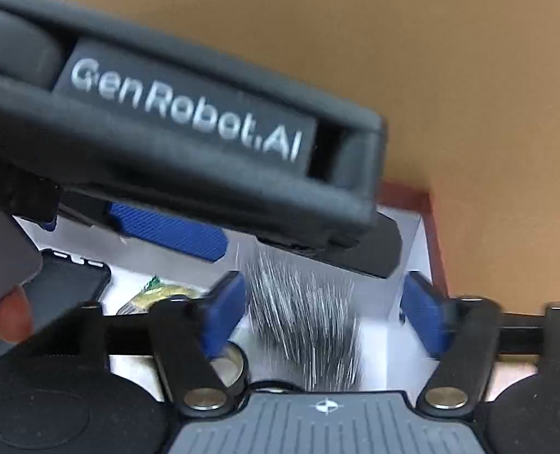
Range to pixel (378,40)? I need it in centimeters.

about 18.8 cm

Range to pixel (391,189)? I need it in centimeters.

about 23.2 cm

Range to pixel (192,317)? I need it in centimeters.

about 9.4 cm

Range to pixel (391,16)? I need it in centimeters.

about 17.9 cm

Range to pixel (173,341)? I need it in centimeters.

about 8.0 cm

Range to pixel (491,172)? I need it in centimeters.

about 21.5 cm

